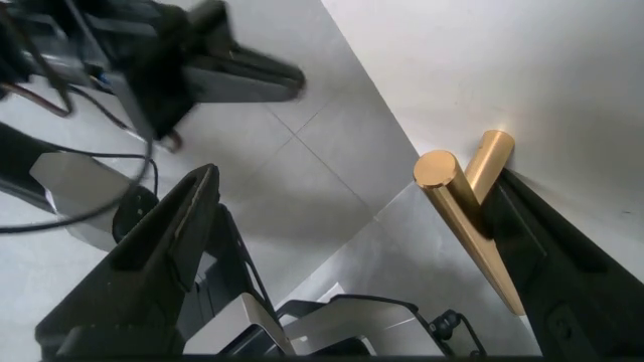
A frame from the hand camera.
what is distance between the point at (437, 258) and the point at (475, 281)
A: 5.5 cm
B: 9.8 cm
B: 9.8 cm

Compute the depth of the point at (475, 281) in camera coordinates.
A: 71.1 cm
B: 34.5 cm
A: 71.1 cm

Quick one: depth of the point at (437, 258)?
A: 166.0 cm
B: 78.5 cm
C: 351.1 cm
D: 742.8 cm
B: 78.5 cm

